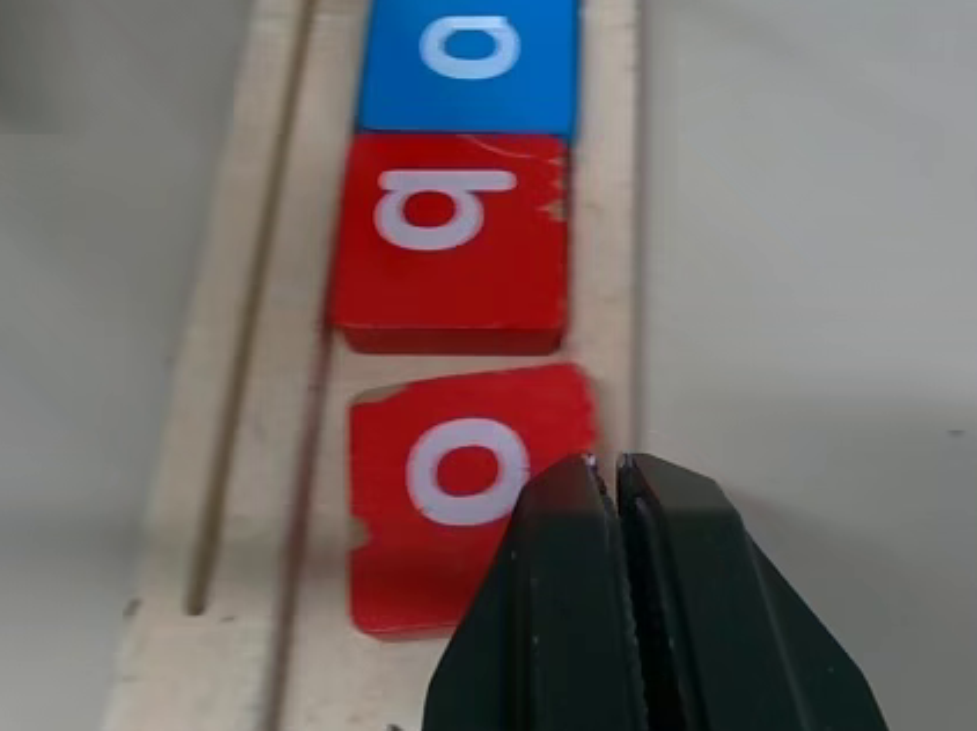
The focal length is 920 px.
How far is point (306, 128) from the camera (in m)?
0.138
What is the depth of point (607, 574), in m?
0.072
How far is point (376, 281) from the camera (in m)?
0.120
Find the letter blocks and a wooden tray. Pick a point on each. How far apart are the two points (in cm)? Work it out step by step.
Letter blocks: pixel (450, 237), depth ≈ 12.3 cm
Wooden tray: pixel (232, 600), depth ≈ 11.2 cm
Gap in the image plane ≈ 5.3 cm
Depth gap = 12.3 − 11.2 = 1.1 cm
Total distance = √(gap in the image plane² + depth gap²) = √(5.3² + 1.1²) = 5.4 cm
